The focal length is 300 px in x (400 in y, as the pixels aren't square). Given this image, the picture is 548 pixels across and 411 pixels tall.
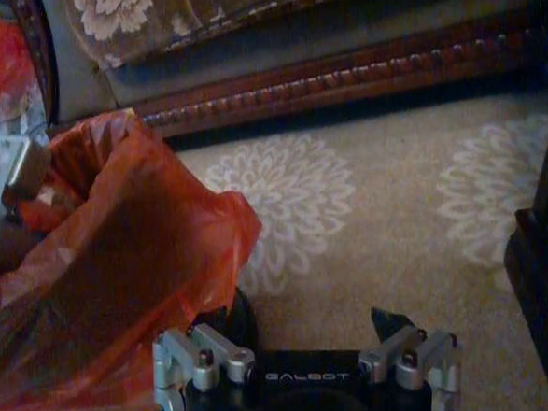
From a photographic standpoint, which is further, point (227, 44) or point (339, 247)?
point (227, 44)

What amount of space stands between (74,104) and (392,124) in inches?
34.25

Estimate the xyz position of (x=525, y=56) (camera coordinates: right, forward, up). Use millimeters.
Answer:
(496, 591, 220)

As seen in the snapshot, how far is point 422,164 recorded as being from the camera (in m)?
0.622

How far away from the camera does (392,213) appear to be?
22.05 inches

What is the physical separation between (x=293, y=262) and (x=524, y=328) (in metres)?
0.336

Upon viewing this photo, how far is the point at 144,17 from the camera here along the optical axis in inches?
25.07

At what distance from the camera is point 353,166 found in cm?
68.7

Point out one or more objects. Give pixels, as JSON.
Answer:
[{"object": "trash bin", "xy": [231, 318]}]

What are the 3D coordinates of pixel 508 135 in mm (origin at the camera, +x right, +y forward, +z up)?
(475, 604, 106)

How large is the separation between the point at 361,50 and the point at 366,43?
0.56 inches

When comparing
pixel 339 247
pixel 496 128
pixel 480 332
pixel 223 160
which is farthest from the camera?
pixel 223 160

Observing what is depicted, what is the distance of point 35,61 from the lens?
2.698 feet

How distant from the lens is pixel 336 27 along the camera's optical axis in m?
0.656

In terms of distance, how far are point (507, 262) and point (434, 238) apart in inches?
4.02

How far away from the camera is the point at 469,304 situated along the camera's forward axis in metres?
0.411

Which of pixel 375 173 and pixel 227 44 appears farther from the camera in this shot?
pixel 227 44

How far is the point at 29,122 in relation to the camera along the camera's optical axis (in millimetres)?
967
